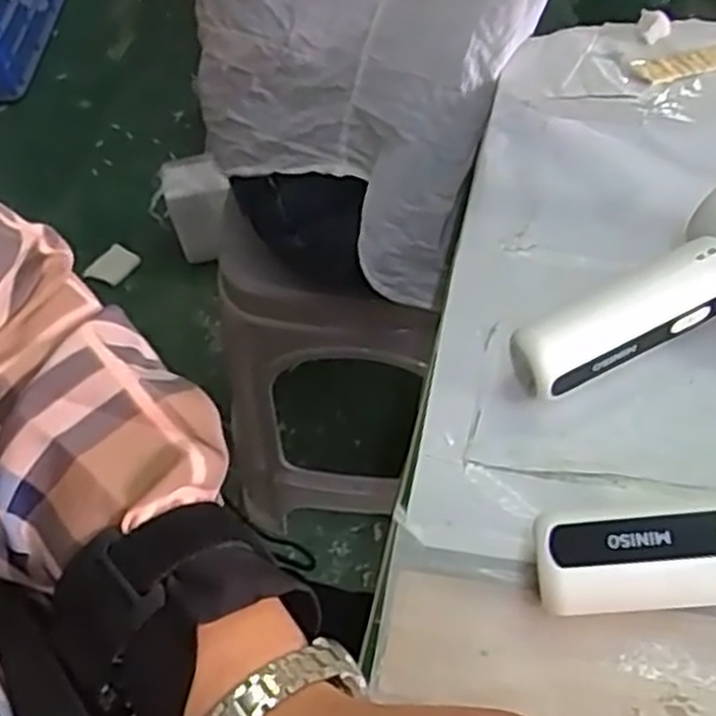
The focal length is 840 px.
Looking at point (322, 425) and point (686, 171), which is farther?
point (322, 425)

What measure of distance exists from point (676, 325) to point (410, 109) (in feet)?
0.831

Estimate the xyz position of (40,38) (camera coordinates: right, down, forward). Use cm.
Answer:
(-68.5, -69.2, 181.7)

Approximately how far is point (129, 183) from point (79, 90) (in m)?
0.311

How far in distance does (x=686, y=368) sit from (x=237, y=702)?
0.238 metres

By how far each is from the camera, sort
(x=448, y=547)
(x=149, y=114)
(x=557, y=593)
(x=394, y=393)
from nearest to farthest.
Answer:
(x=557, y=593) → (x=448, y=547) → (x=394, y=393) → (x=149, y=114)

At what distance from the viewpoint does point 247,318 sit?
2.670 feet

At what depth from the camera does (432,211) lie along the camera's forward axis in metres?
0.570

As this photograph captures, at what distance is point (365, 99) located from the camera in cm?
56.9

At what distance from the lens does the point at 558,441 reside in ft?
1.185

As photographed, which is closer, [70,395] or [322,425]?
[70,395]

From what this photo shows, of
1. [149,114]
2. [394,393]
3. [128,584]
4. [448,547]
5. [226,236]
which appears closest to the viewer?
[128,584]

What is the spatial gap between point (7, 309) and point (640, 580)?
0.810ft

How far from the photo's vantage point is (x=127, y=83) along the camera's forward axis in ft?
5.713

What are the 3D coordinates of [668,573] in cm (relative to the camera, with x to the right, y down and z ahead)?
(11.0, 7.6, 29.7)

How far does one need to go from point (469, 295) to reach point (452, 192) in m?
0.158

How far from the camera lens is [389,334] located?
0.801 m

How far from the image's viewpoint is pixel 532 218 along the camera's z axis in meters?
0.433

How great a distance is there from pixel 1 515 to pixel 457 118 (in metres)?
0.359

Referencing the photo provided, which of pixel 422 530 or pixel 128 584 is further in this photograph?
pixel 422 530

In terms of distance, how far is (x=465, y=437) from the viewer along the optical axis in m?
0.369

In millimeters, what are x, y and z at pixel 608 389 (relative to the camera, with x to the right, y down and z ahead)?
(111, 14, 369)

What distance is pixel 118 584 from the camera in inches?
10.97
